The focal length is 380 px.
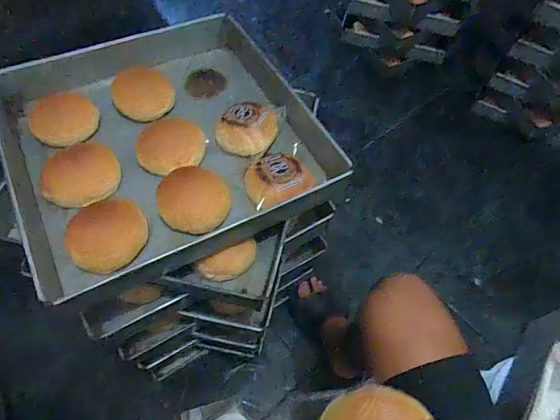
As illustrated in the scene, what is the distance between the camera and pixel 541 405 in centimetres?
58.4

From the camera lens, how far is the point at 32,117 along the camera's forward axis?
59.4 cm

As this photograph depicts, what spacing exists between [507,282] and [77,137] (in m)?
1.050

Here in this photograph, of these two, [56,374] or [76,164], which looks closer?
[76,164]

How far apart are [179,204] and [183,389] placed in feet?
1.723

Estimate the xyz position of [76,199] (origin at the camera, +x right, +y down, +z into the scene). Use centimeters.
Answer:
(-28.3, -1.4, 53.6)

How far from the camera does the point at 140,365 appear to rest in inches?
28.53

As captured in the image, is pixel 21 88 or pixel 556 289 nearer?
pixel 21 88

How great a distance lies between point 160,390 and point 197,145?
58.5cm

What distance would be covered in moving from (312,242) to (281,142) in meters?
0.254

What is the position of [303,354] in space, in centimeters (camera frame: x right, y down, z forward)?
(5.6, 34.7, 92.1)

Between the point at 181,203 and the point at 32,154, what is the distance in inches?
10.67

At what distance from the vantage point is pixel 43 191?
0.522 metres

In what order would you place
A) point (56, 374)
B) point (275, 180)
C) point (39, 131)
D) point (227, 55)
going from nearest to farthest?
point (275, 180)
point (39, 131)
point (227, 55)
point (56, 374)

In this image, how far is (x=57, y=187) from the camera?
52.7 cm

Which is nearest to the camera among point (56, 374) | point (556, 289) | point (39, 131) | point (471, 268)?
point (39, 131)

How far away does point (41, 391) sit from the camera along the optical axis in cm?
80.2

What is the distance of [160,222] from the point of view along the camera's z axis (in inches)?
20.74

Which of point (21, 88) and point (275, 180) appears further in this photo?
point (21, 88)

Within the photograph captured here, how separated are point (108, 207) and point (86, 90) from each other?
25.5 cm

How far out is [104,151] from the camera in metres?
0.558

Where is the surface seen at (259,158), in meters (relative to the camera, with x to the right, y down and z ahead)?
(-0.030, -0.075, 0.563)

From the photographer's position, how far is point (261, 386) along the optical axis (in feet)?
2.895
